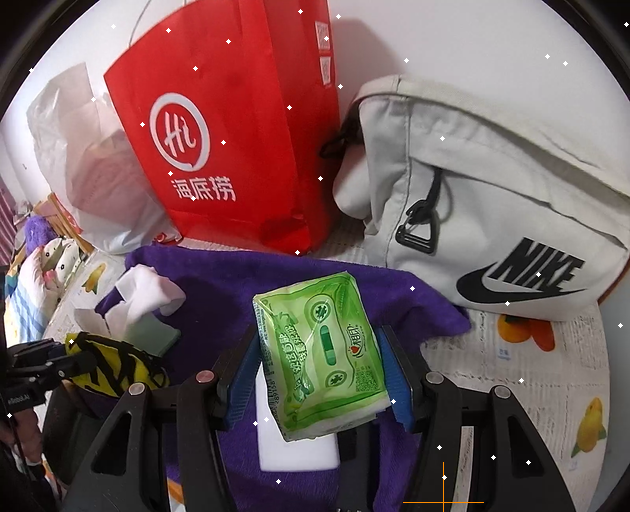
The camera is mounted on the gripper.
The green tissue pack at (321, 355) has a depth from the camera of 9.9cm.
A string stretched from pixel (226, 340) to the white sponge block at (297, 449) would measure 12.4cm.
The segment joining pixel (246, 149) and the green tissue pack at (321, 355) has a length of 15.9cm.
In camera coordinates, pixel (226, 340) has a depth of 20.5cm.
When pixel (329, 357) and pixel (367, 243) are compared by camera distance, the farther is pixel (367, 243).
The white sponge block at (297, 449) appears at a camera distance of 11.4cm.
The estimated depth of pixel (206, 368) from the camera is 18.8cm.
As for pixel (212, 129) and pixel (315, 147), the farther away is pixel (315, 147).
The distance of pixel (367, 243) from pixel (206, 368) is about 18.9cm.
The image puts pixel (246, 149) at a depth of 17.0cm.
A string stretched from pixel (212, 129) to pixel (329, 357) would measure 18.6cm.
